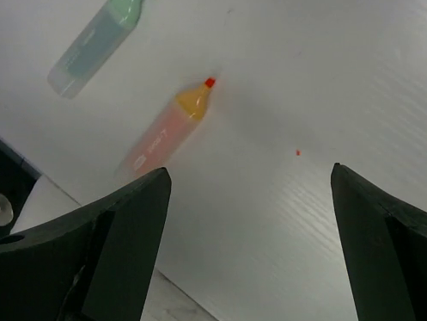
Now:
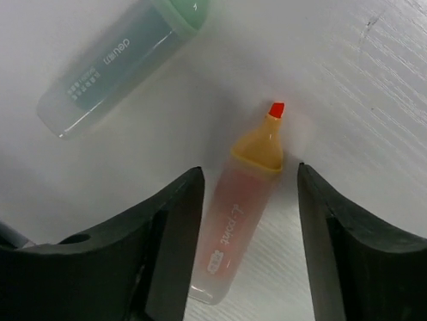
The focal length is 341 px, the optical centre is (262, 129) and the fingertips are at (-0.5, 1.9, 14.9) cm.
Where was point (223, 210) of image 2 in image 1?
[156, 131]
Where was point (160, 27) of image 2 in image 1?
[112, 24]
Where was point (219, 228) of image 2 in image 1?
[148, 141]
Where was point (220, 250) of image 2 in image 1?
[144, 155]
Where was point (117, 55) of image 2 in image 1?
[88, 40]
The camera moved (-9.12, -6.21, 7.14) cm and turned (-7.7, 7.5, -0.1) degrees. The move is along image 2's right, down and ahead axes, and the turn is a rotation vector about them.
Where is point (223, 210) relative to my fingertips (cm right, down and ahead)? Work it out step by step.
Match in image 1: (156, 131)
Lens distortion: small
Without the rotation = (156, 131) rotated by (7.7, -7.5, 0.1) degrees = (103, 84)
Disparity in y = 84 - 210 = -126 px
Pixels from centre = 84 - 129 = -45 px
Depth = (focal length * move down - pixels from centre * move ahead) / disparity = (341 * (-6.21) - (-45) * 7.14) / (-126) = (-2117.61 - (-321.3)) / (-126) = -1796.31 / (-126) = 14.3 cm
Right of the camera = (x - centre x) * depth / focal length = (223 - 262) * 14.3 / 341 = -1.6 cm
Down from the camera = (y - centre y) * depth / focal length = (210 - 129) * 14.3 / 341 = 3.4 cm
From the fingertips = (right, down, depth) - fingertips = (-1.6, 3.4, 14.3) - (-0.5, 1.9, 14.9) = (-1.1, 1.5, -0.6) cm
Would the fingertips close on that exact spot? yes
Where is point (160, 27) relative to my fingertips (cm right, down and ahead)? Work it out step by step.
Match in image 1: (112, 24)
Lens distortion: small
Without the rotation = (112, 24) rotated by (7.7, -7.5, 0.1) degrees = (45, -39)
Disparity in x = 45 - 160 = -115 px
Pixels from centre = 45 - 262 = -217 px
Depth = (focal length * move right - pixels from centre * move ahead) / disparity = (341 * (-9.12) - (-217) * 7.14) / (-115) = (-3109.92 - (-1549.38)) / (-115) = -1560.54 / (-115) = 13.6 cm
Right of the camera = (x - centre x) * depth / focal length = (160 - 262) * 13.6 / 341 = -4.1 cm
Down from the camera = (y - centre y) * depth / focal length = (27 - 129) * 13.6 / 341 = -4.1 cm
From the fingertips = (right, down, depth) - fingertips = (-4.1, -4.1, 13.6) - (-0.5, 1.9, 14.9) = (-3.6, -6.0, -1.3) cm
Would the fingertips close on that exact spot? no
